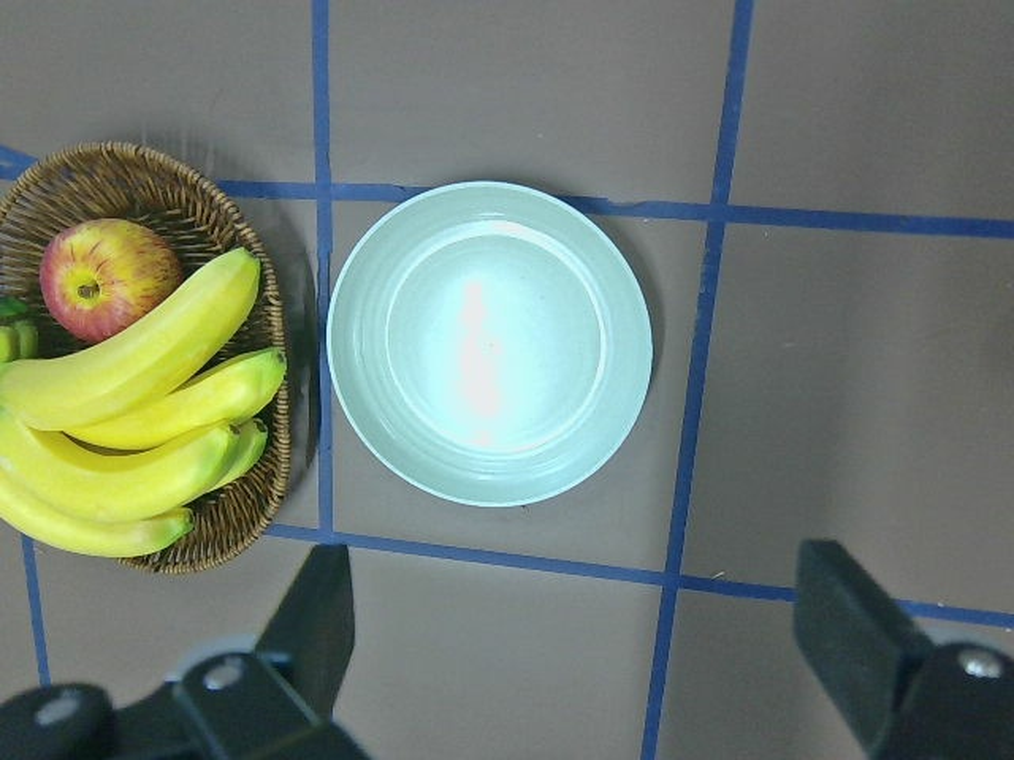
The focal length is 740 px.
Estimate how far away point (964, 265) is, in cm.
41.1
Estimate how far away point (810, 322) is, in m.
0.431
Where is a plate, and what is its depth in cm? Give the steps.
Location: (491, 328)
Endpoints: (372, 227), (605, 460)
Size in pixels = sqrt((605 - 372)^2 + (460 - 227)^2) = 330 px
Actual size ≈ 19.5 cm
Depth = focal length * actual size / size in pixels = 740 * 19.5 / 330 = 43.7 cm
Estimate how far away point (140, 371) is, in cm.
40.8
